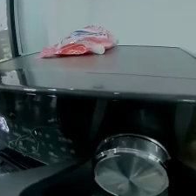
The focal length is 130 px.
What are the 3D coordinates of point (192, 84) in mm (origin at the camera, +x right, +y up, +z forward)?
(86, 13, 101)

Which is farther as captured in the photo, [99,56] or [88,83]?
[99,56]

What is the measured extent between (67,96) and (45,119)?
3.8cm

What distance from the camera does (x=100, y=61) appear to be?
193mm

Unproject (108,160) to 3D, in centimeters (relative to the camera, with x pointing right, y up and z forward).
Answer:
(0.6, -4.6, 9.1)

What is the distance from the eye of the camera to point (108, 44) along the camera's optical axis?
333 millimetres

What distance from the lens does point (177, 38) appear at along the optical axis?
2.053 feet

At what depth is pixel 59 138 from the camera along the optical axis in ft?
0.412

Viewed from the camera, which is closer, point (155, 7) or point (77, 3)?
point (155, 7)

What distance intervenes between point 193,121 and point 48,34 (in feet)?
3.814

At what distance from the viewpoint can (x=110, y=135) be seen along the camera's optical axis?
102 mm

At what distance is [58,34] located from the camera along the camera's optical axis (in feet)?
3.156

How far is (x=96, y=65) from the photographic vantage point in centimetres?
15.7

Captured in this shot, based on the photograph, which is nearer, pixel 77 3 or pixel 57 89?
pixel 57 89

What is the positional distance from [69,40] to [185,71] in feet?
1.081

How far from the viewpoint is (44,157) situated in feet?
0.493

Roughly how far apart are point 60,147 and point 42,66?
0.116 m
